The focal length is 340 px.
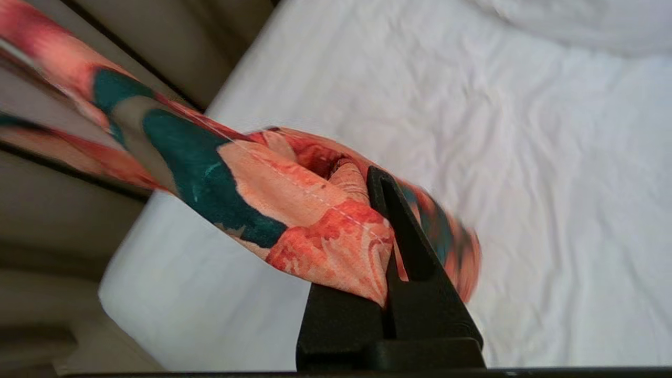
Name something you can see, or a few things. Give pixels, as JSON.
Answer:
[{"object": "shirt", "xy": [294, 210]}]

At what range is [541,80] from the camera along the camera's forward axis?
2.449ft

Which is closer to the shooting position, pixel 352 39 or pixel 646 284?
pixel 646 284

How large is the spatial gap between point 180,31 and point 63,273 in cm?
105.5

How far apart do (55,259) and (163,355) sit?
890 millimetres

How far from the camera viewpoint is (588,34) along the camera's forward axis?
0.725 m

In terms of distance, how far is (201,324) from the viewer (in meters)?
0.729

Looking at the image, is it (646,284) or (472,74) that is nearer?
(646,284)

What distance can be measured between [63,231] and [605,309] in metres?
1.639

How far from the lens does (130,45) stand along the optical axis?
122.3cm

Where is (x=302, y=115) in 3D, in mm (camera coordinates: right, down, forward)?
(-83, -182, 840)

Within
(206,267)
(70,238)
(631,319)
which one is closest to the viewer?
(631,319)

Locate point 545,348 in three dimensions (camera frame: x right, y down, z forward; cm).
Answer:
(36.9, 28.1, 58.8)

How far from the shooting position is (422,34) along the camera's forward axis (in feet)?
2.757

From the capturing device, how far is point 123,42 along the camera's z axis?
1.197 m

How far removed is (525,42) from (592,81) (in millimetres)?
169

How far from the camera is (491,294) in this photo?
24.89 inches

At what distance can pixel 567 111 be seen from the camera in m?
0.713
